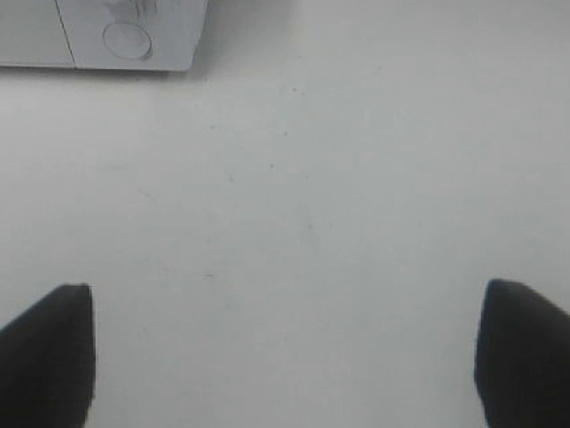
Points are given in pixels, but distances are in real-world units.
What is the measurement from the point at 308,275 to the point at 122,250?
0.407ft

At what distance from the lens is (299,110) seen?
52.2cm

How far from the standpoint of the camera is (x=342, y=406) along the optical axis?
38.1 centimetres

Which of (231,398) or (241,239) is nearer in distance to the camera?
(231,398)

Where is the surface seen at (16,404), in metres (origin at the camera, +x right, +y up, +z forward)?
(-0.035, -0.025, 0.090)

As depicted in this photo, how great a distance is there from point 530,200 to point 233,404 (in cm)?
24.9

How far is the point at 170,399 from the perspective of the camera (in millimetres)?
383

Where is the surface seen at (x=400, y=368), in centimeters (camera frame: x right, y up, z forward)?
(6.7, -8.9, 39.4)

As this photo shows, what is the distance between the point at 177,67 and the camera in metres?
0.522

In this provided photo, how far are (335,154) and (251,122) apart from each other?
0.072 m

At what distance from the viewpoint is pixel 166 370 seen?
39.3cm

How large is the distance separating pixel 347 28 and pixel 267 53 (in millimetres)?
80

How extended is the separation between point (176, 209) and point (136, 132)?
0.084m

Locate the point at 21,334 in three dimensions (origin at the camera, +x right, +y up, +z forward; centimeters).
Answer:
(-3.8, -1.7, 9.8)

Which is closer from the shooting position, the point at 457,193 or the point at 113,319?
the point at 113,319

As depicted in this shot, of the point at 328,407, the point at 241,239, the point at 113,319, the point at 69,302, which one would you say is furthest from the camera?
the point at 241,239

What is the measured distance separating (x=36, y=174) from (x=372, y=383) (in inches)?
10.90

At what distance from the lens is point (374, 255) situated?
1.444ft

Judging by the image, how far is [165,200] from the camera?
0.467 metres

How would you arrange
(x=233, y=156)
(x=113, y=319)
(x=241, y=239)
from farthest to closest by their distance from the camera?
(x=233, y=156) → (x=241, y=239) → (x=113, y=319)

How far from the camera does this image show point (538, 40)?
0.581m

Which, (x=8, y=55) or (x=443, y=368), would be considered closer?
(x=443, y=368)

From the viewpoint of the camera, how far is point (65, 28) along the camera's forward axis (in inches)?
19.52
